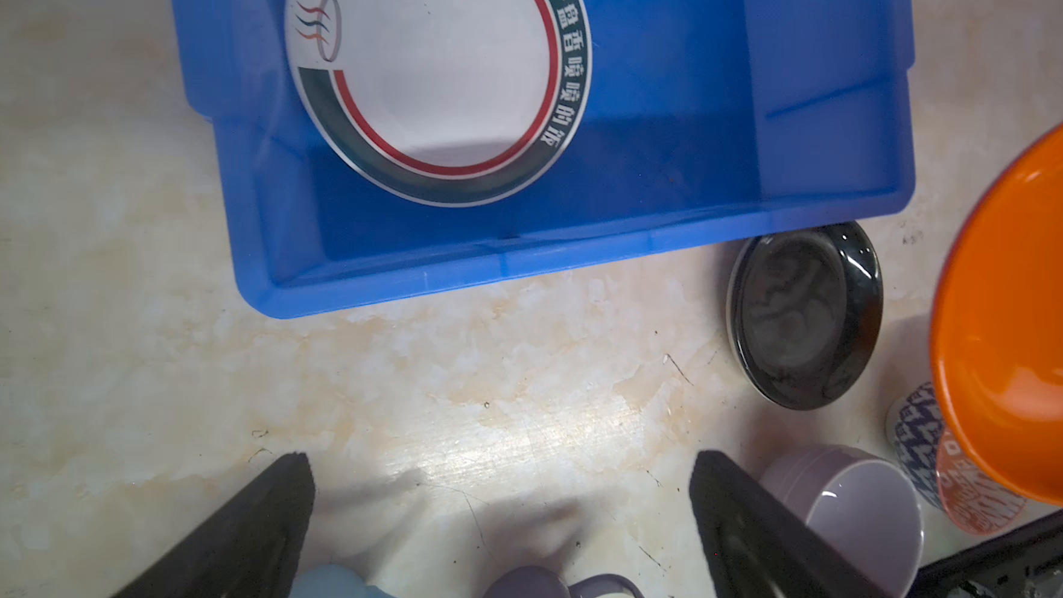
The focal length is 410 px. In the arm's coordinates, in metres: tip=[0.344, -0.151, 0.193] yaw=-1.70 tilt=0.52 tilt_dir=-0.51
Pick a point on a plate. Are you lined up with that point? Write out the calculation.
Plate: pixel (437, 25)
Where the gripper would land: (435, 335)
Offset right in the image ≈ 0.000 m
Offset up in the image ≈ 0.188 m
Image right, in the arm's axes = (cos(yaw), sin(yaw)) = (cos(-1.70), sin(-1.70)) = (-0.129, -0.992)
Image up, in the arm's axes = (-sin(yaw), cos(yaw)) = (0.992, -0.129)
Move = offset right × image right + offset up × image up = 0.000 × (-0.129, -0.992) + 0.188 × (0.992, -0.129) = (0.186, -0.024) m
New position = tip + move = (0.344, -0.151) + (0.186, -0.024) = (0.530, -0.175) m
Length of the move = √(0.186² + (-0.024)²) = 0.188 m
Lined up (within 0.02 m)? 0.188 ≥ 0.02, so no
